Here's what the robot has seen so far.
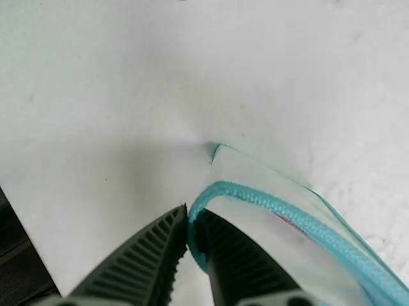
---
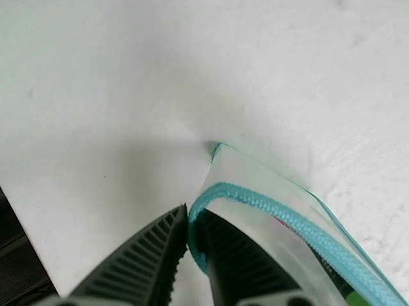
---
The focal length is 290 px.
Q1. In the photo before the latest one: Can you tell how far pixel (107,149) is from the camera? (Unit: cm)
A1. 30.4

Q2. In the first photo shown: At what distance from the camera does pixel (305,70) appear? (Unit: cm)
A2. 33.2

